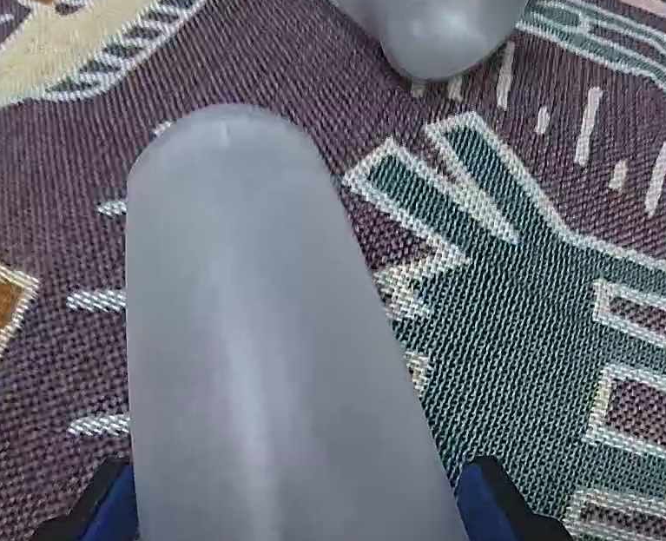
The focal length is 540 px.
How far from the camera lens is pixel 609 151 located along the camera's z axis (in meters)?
0.221

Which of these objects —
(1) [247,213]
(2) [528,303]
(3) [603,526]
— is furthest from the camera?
(2) [528,303]

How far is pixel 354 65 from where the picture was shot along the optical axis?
23.3 centimetres

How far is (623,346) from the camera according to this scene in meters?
0.177

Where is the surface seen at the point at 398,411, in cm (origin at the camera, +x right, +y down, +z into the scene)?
(1.4, 2.9, 10.7)

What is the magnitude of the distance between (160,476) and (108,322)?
9.1 centimetres

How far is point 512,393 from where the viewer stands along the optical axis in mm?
167

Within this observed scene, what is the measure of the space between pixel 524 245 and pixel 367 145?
0.073 metres

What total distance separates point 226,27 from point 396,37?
94 millimetres

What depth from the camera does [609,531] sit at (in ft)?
0.475

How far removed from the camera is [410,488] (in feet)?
0.321

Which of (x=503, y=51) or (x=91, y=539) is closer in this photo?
(x=91, y=539)

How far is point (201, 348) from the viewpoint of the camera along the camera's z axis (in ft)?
0.325

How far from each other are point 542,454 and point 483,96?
0.156 meters

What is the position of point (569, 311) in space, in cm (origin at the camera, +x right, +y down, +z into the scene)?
(8.6, 1.3, 18.1)

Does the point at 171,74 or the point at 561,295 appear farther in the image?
the point at 171,74

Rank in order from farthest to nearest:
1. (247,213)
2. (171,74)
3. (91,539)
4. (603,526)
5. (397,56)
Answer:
(171,74), (397,56), (603,526), (247,213), (91,539)

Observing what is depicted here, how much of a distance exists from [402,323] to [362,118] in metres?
0.092

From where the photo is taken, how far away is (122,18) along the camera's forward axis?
9.83 inches

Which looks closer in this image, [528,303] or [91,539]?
[91,539]

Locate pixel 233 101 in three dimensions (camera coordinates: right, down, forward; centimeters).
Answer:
(-4.2, -7.3, 22.0)

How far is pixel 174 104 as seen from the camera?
0.717ft

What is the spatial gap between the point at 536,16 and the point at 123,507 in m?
0.304
